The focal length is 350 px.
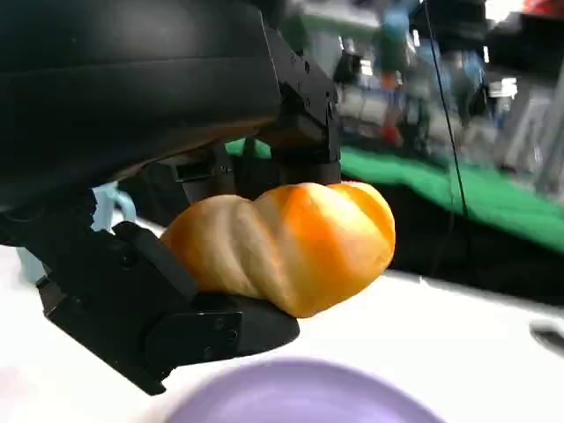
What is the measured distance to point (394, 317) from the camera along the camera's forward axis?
0.396m

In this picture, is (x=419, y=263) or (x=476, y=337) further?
(x=419, y=263)

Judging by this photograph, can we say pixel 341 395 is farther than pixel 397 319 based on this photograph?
No

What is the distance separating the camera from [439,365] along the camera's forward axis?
331mm

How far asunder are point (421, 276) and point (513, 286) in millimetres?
182

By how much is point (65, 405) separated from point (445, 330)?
14.46 inches

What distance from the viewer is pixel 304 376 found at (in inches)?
9.53

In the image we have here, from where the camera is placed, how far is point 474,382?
1.047ft

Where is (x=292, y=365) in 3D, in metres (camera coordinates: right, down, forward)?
(0.004, 0.107, 0.242)

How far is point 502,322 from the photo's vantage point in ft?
1.459

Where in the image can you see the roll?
(285, 242)

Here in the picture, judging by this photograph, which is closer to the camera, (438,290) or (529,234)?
(438,290)

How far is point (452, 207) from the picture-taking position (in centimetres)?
70.1

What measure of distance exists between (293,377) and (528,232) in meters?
0.653

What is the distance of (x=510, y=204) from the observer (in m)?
0.750

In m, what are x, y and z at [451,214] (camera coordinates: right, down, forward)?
(0.333, 0.003, 0.699)

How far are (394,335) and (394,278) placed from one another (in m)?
0.146

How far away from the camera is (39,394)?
21.0 centimetres
